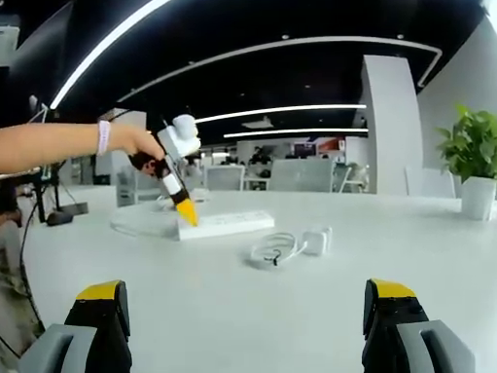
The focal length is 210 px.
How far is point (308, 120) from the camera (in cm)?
459.0
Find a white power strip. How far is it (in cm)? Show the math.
Location: (226, 224)
Edges: (178, 229), (273, 219)
Apparent size = √((273 − 178)² + (229 − 219)²) = 96 px
Physical size ≈ 19.5 cm
Distance = focal length × physical size / apparent size = 210 × 19.5 / 96 = 42.7 cm
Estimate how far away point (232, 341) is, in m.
0.13
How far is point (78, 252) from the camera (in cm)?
25.9
